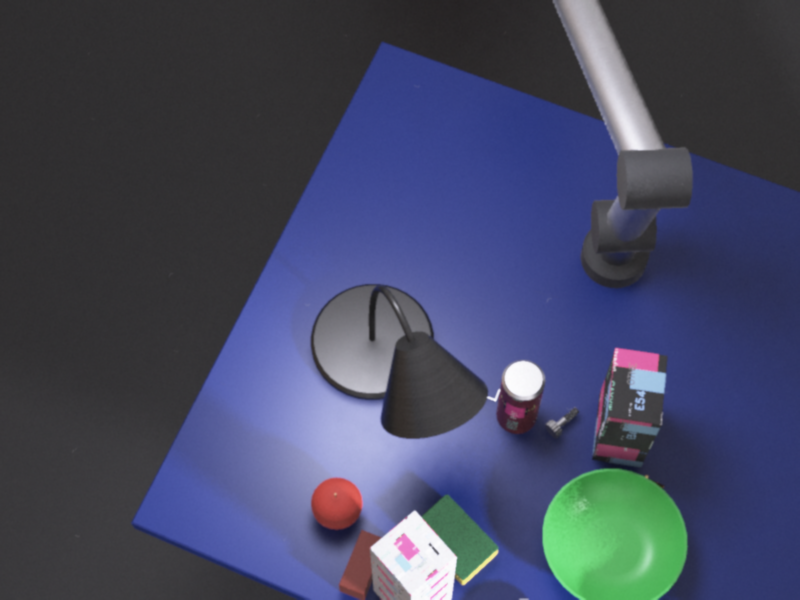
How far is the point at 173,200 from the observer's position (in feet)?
8.914

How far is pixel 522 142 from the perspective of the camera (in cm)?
205.6

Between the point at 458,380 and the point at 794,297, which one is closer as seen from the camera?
the point at 458,380

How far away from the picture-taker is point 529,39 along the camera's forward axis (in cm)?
286.1

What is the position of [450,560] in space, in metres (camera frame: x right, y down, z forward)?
(0.056, 0.288, 1.599)

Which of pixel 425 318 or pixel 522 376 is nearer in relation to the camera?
pixel 522 376

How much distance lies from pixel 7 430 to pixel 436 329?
3.163 ft

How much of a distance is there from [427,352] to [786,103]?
143.3 centimetres

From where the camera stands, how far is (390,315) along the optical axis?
1.927 metres

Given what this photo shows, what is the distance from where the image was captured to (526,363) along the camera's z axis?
177.3cm

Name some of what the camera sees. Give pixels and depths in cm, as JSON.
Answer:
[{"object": "can", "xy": [520, 396], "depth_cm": 175.6}, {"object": "box", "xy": [359, 567], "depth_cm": 176.8}]

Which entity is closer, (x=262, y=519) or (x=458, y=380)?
(x=458, y=380)

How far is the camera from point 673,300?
6.409 feet

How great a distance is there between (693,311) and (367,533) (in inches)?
21.19

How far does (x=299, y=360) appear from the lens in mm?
1920

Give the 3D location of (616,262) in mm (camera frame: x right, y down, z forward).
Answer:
(289, -50, 1928)

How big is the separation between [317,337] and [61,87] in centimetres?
115.8

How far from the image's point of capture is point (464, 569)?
1775 millimetres
